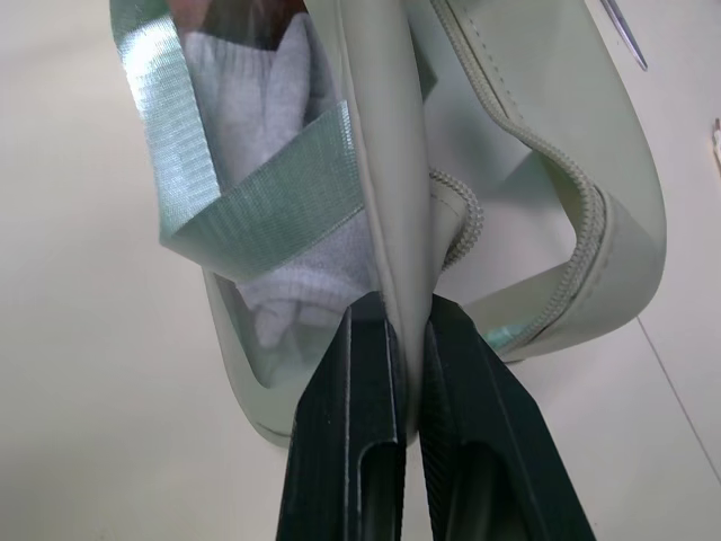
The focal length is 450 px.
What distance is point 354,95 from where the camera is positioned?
0.256 ft

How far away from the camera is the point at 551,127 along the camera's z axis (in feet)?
0.339

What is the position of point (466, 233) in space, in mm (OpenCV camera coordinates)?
(24, -8, 96)

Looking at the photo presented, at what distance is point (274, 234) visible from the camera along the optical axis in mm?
114

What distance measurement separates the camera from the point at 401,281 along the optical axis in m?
0.074

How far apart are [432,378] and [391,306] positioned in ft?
0.044

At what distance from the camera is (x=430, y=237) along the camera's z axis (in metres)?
0.079

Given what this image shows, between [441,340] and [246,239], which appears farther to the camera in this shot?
[246,239]

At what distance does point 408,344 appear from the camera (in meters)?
0.072

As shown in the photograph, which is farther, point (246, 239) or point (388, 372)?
point (246, 239)

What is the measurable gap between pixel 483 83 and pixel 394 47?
3.7 centimetres

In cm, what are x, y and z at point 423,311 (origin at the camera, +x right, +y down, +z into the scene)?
(1.1, 0.7, 7.4)

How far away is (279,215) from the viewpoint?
10.9 centimetres

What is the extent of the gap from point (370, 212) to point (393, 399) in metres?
0.032

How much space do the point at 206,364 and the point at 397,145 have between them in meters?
0.152

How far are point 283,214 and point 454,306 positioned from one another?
51mm

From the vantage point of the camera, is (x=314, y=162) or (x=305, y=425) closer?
(x=305, y=425)

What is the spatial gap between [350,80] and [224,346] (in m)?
0.146

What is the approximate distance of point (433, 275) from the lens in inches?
3.09

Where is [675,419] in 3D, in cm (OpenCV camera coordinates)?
(21.8, 10.1, 29.8)

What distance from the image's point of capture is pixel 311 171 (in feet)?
0.315
